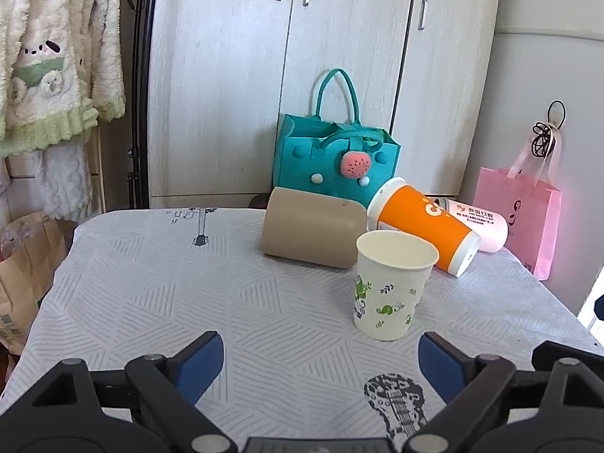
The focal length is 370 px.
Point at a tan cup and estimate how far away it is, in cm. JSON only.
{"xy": [312, 232], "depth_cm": 37.7}
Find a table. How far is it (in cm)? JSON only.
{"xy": [163, 302], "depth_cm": 31.6}
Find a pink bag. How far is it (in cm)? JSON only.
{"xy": [523, 217], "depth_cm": 91.4}
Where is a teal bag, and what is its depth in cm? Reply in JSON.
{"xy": [337, 158], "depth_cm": 84.1}
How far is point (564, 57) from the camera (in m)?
0.77
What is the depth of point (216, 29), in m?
0.78
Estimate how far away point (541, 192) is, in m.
0.83
